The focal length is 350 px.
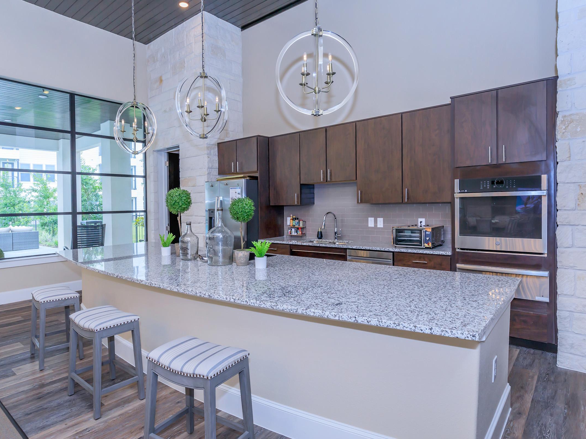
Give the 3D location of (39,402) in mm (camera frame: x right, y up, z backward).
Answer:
(-1685, -1215, -2263)

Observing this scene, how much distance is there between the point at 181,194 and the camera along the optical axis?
2727 mm

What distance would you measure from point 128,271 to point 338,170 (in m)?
2.81

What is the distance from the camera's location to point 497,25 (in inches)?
141

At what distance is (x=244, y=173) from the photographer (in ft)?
16.8

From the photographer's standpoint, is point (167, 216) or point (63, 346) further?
point (167, 216)

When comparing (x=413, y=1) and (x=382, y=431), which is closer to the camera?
(x=382, y=431)

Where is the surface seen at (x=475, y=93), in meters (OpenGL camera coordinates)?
(1.65, 1.15, -3.27)

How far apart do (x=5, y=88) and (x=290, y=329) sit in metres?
5.37

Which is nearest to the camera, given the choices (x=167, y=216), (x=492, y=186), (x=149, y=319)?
(x=149, y=319)

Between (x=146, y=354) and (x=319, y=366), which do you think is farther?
(x=146, y=354)

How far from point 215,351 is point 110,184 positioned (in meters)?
5.04

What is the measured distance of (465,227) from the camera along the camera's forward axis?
3.36 meters

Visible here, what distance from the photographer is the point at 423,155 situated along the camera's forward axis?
3.73 m

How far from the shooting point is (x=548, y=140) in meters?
2.93

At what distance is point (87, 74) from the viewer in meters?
5.30

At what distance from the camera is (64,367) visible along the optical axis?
277cm

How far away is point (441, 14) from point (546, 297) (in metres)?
3.06

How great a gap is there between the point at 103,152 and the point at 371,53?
4.38 meters

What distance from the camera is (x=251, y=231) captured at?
489 cm

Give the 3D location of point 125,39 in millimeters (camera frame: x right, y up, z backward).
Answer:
(-2796, 3002, -5735)

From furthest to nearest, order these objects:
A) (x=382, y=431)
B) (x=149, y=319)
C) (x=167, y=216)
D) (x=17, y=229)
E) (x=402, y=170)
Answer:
(x=167, y=216) > (x=17, y=229) > (x=402, y=170) > (x=149, y=319) > (x=382, y=431)

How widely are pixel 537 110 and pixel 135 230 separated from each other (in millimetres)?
5824
